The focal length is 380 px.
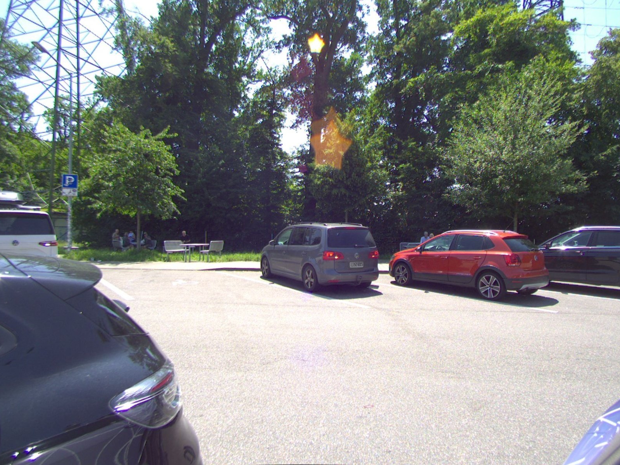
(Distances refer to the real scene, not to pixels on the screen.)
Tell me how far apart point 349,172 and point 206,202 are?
12992mm

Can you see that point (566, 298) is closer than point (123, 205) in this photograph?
Yes

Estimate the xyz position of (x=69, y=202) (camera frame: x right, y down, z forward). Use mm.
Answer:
(-18805, -2253, 29658)

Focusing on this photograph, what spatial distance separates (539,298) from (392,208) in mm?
16901

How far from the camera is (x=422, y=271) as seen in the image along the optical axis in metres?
9.84

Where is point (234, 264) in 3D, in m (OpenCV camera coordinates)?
(-2.78, 1.13, 14.14)

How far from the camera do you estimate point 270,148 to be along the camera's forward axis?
27186 mm

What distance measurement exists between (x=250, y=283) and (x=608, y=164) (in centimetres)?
2012

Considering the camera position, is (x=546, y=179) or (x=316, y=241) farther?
(x=546, y=179)

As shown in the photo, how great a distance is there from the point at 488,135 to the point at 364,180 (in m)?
6.22

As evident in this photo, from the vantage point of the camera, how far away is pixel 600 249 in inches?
362

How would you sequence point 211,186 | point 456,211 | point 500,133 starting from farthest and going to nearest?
1. point 211,186
2. point 456,211
3. point 500,133

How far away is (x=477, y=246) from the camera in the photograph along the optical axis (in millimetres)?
8901

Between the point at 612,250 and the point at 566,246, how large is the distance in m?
0.96

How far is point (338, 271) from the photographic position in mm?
8705

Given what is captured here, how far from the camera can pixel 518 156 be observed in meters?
15.9

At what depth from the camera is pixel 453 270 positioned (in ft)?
30.0

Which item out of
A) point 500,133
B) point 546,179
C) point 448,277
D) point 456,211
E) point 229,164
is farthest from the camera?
point 229,164

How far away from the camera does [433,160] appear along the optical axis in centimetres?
3027

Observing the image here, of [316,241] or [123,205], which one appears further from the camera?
[123,205]

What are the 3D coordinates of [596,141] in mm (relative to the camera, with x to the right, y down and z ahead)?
(15485, -4762, 21082)

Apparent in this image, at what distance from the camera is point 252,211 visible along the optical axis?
28579 millimetres

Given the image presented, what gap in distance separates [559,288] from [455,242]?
3.01 metres
